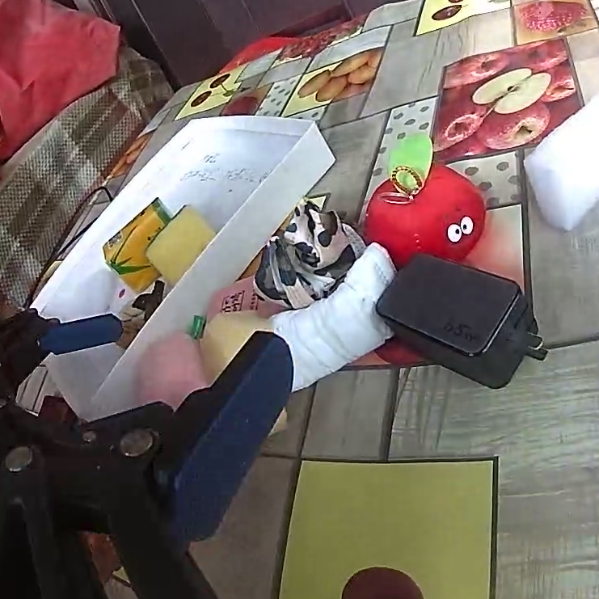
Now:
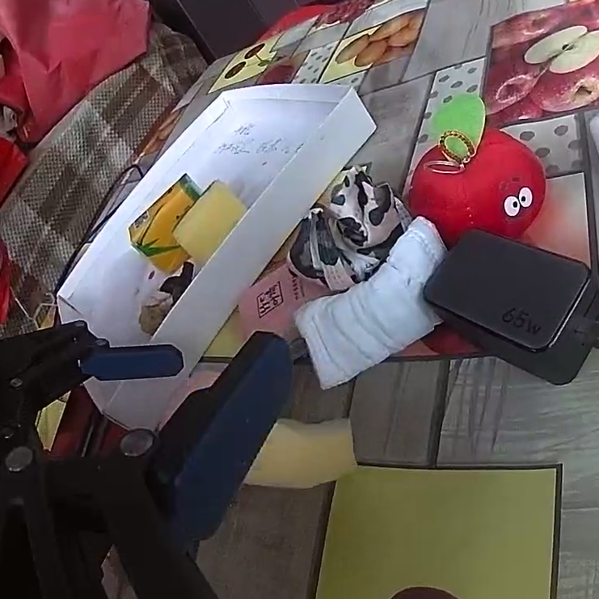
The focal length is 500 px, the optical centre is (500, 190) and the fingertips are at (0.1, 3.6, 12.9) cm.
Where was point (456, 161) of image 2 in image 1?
[406, 193]
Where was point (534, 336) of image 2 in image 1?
[472, 343]
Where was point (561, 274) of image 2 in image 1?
[497, 292]
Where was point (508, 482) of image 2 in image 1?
[451, 472]
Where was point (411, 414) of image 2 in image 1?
[365, 415]
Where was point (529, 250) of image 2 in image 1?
[469, 272]
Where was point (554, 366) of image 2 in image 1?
[490, 372]
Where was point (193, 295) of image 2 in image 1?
[166, 311]
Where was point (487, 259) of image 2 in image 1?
[433, 279]
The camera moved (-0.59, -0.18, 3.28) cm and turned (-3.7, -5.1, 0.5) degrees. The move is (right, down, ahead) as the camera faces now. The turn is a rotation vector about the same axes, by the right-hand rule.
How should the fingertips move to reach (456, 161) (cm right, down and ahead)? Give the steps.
Same point in image 1: (406, 193)
Lens distortion: small
Corrected for the turn = (406, 193) rotated by (3.7, 5.1, -0.5) degrees = (451, 161)
Parallax in x = 451 - 456 = -5 px, too small to triangulate
Estimated depth ≈ 24.3 cm
Right of the camera = (x - centre x) * depth / focal length = (456 - 500) * 24.3 / 500 = -2.1 cm
Down from the camera = (y - centre y) * depth / focal length = (161 - 190) * 24.3 / 500 = -1.4 cm
Offset = (right, down, depth) - fingertips = (-2.1, -1.4, 24.3) - (0.1, 3.6, 12.9) = (-2.2, -5.0, 11.4) cm
Between the fingers? no
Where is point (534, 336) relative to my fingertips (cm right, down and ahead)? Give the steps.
Same point in image 1: (472, 343)
Lens distortion: small
Corrected for the turn = (472, 343) rotated by (3.7, 5.1, -0.5) degrees = (518, 308)
Parallax in y = 308 - 336 = -28 px
Pixels from centre = 308 - 190 = 118 px
Depth = (focal length * move down - pixels from centre * move ahead) / parallax = (500 * (-0.18) - 118 * 3.28) / (-28) = (-90 - 387.04) / (-28) = -477.04 / (-28) = 17.0 cm
Right of the camera = (x - centre x) * depth / focal length = (534 - 500) * 17.0 / 500 = 1.2 cm
Down from the camera = (y - centre y) * depth / focal length = (336 - 190) * 17.0 / 500 = 5.0 cm
Offset = (right, down, depth) - fingertips = (1.2, 5.0, 17.0) - (0.1, 3.6, 12.9) = (1.1, 1.4, 4.1) cm
Between the fingers? no
